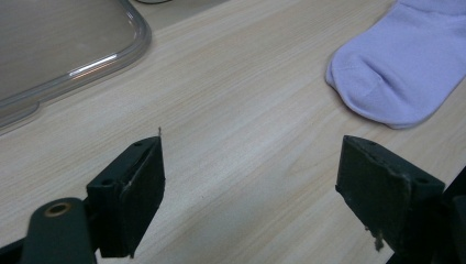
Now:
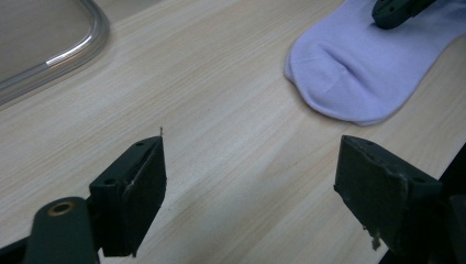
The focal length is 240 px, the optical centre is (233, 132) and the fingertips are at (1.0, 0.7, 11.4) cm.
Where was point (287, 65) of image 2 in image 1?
[328, 72]
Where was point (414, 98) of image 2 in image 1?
[444, 107]
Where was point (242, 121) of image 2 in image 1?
[271, 123]
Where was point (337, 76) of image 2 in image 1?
[375, 83]
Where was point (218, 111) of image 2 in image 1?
[248, 113]
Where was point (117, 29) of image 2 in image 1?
[158, 36]
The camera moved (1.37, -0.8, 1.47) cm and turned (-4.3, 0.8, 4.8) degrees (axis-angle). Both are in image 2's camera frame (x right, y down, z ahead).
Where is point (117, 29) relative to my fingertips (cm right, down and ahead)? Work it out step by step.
In image 1: (158, 36)
Lens distortion: small
Without the rotation = (158, 36) rotated by (4.3, -0.8, -4.8) degrees = (143, 21)
Shift in x = 143 − 117 = 26 px
Pixels from centre = 143 − 233 = -90 px
Depth = (focal length × move right − pixels from centre × move ahead) / shift = (240 × 1.37 − (-90) × 1.47) / 26 = (328.8 − (-132.3)) / 26 = 461.1 / 26 = 17.7 cm
Right of the camera ≈ -8.7 cm
Down from the camera ≈ -7.7 cm
Offset = (right, down, depth) − fingertips = (-8.7, -7.7, 17.7) − (1.0, 0.7, 11.4) = (-9.7, -8.4, 6.3) cm
Between the fingers? no
